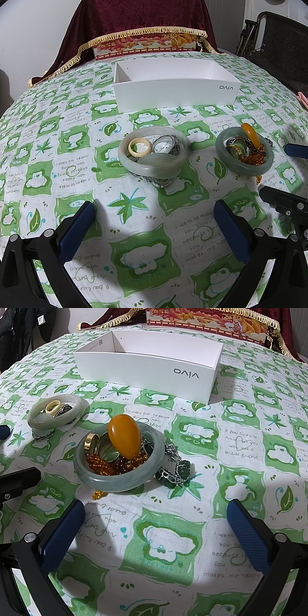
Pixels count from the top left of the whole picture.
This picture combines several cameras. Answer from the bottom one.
Please tell me the depth of the amber pendant at (124, 435) as seen from the camera.
A) 5.3 centimeters B) 11.4 centimeters
=> B
Which is farther away in this picture, the white box at (148, 362) or the surface at (296, 507)?
A) the surface at (296, 507) B) the white box at (148, 362)
=> B
Tell me the distance from the viewpoint to the surface at (108, 448).
A) 27.3 centimeters B) 13.9 centimeters
=> B
Quick one: depth of the surface at (83, 445)?
A) 6.3 centimeters B) 12.7 centimeters C) 51.3 centimeters D) 25.6 centimeters
=> B
How far are the amber pendant at (124, 435) and the white box at (148, 362) from each other?
A) 9.7 centimeters B) 2.1 centimeters C) 1.0 centimeters D) 4.5 centimeters
=> A
In this picture, how far from the camera is the surface at (40, 417)?
A) 15.2 centimeters B) 5.3 centimeters C) 9.0 centimeters
=> A
The surface at (40, 417) and the surface at (83, 445): distance?
A) 15.0 centimeters B) 8.0 centimeters
=> B
